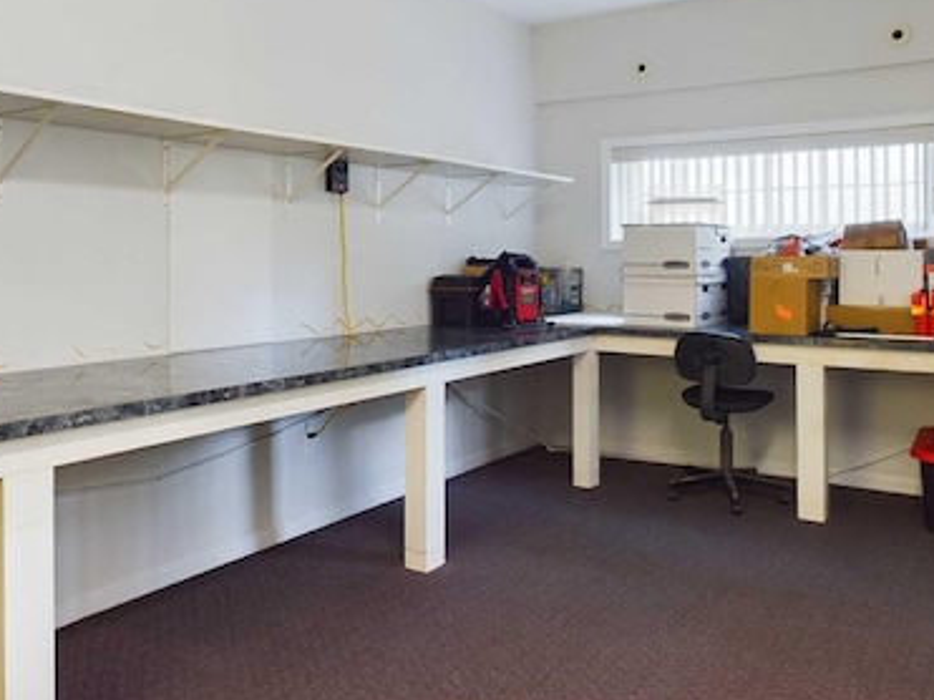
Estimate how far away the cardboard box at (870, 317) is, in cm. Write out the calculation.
Edges: (827, 318), (914, 321)
Actual span ≈ 38.4 cm
Span in pixels = √((914 - 827)² + (321 - 318)²) = 87 px
Focal length ≈ 890 px
Depth = focal length × actual span / span in pixels = 890 × 38.4 / 87 = 392.8 cm
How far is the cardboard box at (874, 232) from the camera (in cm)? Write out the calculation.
Edges: (841, 239), (908, 239)
Actual span ≈ 31.1 cm
Span in pixels = 908 - 841 = 67 px
Depth = focal length × actual span / span in pixels = 890 × 31.1 / 67 = 413.1 cm
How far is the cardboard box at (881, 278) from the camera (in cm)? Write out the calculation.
Edges: (838, 278), (924, 278)
Actual span ≈ 38.5 cm
Span in pixels = 924 - 838 = 86 px
Depth = focal length × actual span / span in pixels = 890 × 38.5 / 86 = 398.4 cm
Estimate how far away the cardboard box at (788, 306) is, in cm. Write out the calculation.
Edges: (749, 304), (828, 304)
Actual span ≈ 35.6 cm
Span in pixels = 828 - 749 = 79 px
Depth = focal length × actual span / span in pixels = 890 × 35.6 / 79 = 401.1 cm
